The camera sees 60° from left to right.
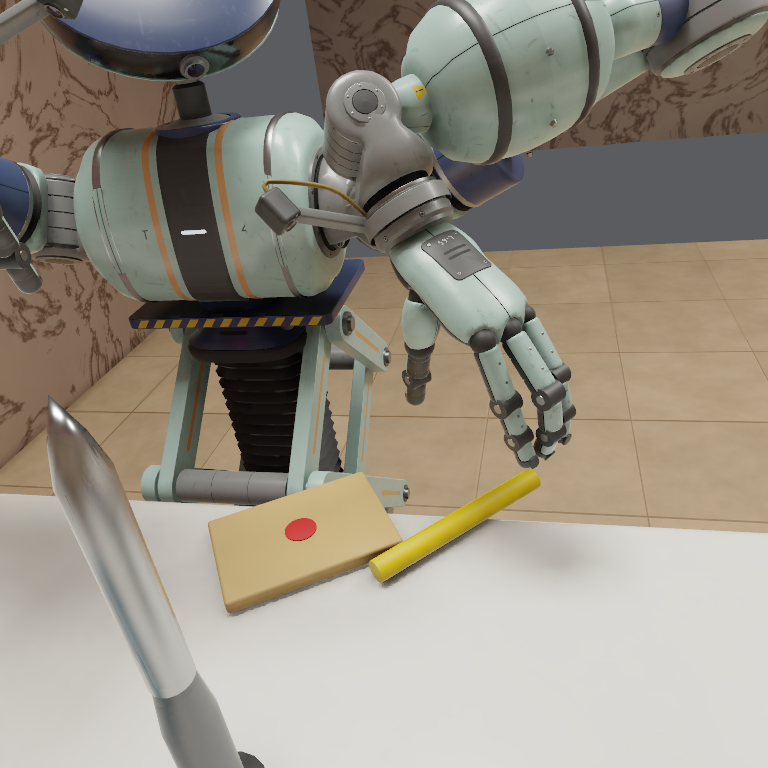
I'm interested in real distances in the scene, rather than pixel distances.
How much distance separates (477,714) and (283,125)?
0.609m

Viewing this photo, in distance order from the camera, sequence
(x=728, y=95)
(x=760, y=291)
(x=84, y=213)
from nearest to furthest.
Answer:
(x=84, y=213), (x=760, y=291), (x=728, y=95)

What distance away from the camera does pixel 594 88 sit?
467mm

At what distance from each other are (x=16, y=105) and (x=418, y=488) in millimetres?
1967

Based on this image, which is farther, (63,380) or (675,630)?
(63,380)

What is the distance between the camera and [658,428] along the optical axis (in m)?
2.058

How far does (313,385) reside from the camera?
2.888 feet

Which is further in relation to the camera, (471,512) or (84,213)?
(84,213)

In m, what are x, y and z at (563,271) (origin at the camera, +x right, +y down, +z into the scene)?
(0.865, -0.542, 3.222)

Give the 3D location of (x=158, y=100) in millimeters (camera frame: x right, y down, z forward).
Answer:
(-1095, -1376, 3244)

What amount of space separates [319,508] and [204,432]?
74.69 inches

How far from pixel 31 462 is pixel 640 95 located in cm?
493.8

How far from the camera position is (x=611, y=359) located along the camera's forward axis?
2451 millimetres

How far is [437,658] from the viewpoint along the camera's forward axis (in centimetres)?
43.3

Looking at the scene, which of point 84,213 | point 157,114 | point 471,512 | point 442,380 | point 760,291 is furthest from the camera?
point 157,114

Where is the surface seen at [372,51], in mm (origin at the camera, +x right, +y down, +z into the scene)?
(-93, -2678, 5383)

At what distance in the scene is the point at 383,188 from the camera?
449 mm

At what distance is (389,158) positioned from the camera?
438 mm

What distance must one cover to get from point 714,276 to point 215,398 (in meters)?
2.213

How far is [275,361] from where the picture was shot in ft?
3.033

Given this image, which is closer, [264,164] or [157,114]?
[264,164]

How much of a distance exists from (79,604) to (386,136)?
414 mm

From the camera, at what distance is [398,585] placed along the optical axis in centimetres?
49.0
